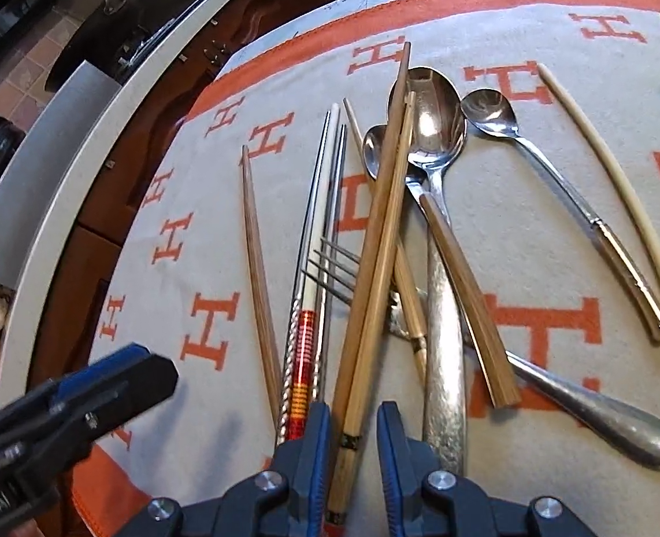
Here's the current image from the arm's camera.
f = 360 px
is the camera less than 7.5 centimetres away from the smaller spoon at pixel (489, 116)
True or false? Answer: false
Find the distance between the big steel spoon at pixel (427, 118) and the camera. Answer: I'd say 15.4 centimetres.
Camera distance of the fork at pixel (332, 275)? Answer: About 16.3 centimetres.
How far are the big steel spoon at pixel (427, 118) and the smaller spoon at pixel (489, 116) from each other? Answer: ~3.1 centimetres
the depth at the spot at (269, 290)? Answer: 18.5 centimetres or so.
